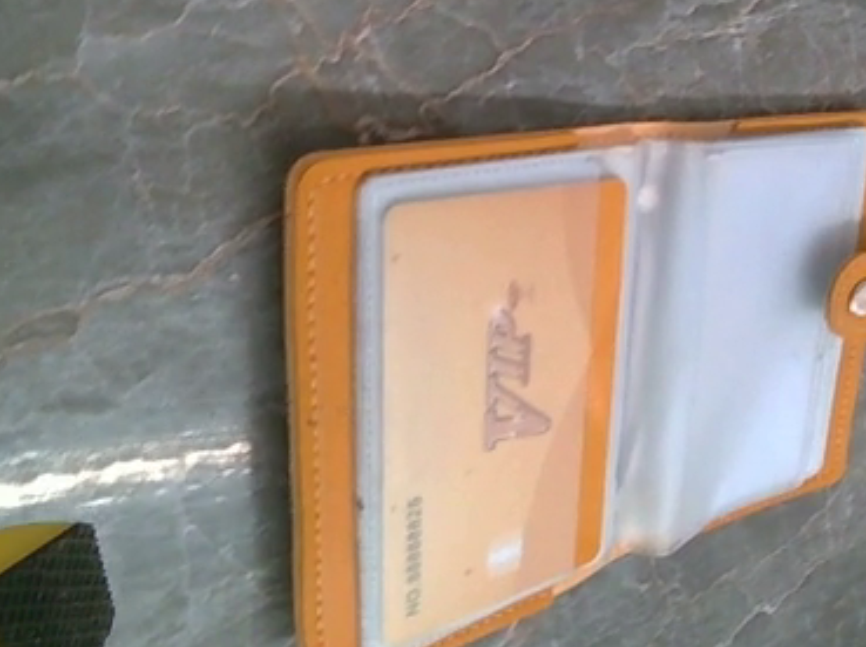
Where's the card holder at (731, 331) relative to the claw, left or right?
Right.
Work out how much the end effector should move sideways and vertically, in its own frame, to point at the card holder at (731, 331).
Right: 1.6 inches, then down: 1.6 inches.
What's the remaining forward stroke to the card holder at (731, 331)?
4.3 inches.
